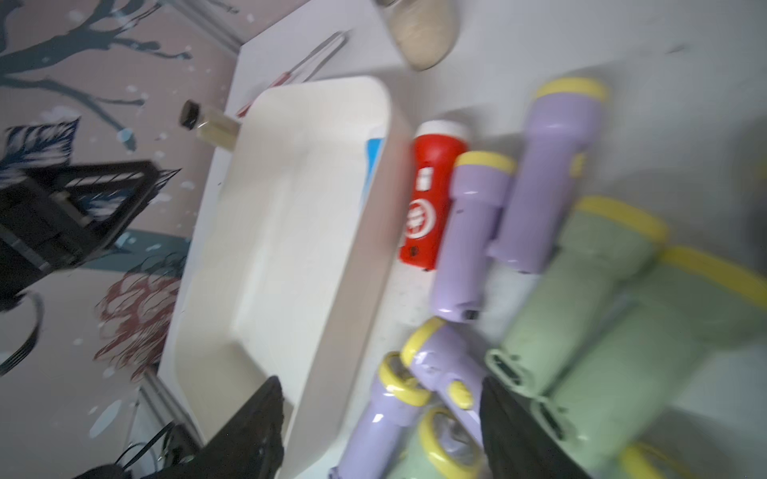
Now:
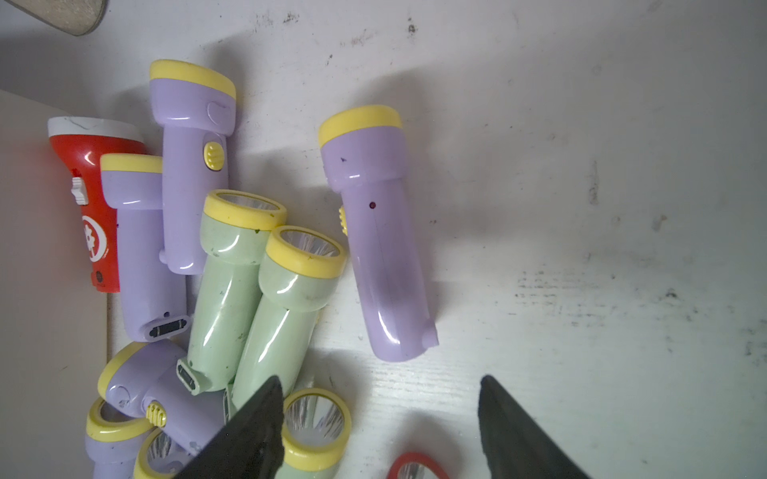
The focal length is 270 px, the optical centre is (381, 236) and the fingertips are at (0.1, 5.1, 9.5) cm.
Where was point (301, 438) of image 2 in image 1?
out of view
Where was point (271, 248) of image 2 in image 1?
[692, 265]
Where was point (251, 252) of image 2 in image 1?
[636, 264]
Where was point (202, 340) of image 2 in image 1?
[538, 339]
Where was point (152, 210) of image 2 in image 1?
[492, 206]
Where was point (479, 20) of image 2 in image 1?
out of view
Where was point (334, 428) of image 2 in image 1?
out of view
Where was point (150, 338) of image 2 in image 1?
[460, 319]
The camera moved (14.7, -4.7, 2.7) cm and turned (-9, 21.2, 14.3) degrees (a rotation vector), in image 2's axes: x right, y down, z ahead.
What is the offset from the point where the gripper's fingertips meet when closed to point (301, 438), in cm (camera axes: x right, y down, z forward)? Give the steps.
Same point in image 1: out of view, so can't triangulate
Estimated depth ≈ 14.7 cm
Right of the camera ≈ -4.4 cm
Down from the camera ≈ 10.3 cm
Offset = (right, down, depth) - fingertips = (-4.4, 10.3, 14.7) - (0.1, 5.1, 9.5) = (-4.5, 5.2, 5.2) cm
Between the fingers? no
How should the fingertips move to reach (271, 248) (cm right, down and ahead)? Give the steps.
Same point in image 1: (692, 265)
Lens distortion: small
Corrected for the turn = (692, 265) rotated by (9, -21.2, -14.3) degrees = (520, 172)
Parallax in x = 520 - 271 = 249 px
Pixels from centre = 520 - 381 = 139 px
Depth = (focal length × move right - pixels from centre × move ahead) / parallax = (270 × 14.7 - 139 × 2.7) / 249 = (3969 - 375.3) / 249 = 3593.7 / 249 = 14.4 cm
Right of the camera = (x - centre x) × depth / focal length = (271 - 381) × 14.4 / 270 = -5.9 cm
Down from the camera = (y - centre y) × depth / focal length = (248 - 236) × 14.4 / 270 = 0.6 cm
Offset = (right, down, depth) - fingertips = (-5.9, 0.6, 14.4) - (0.1, 5.1, 9.5) = (-6.0, -4.5, 4.9) cm
Between the fingers? no
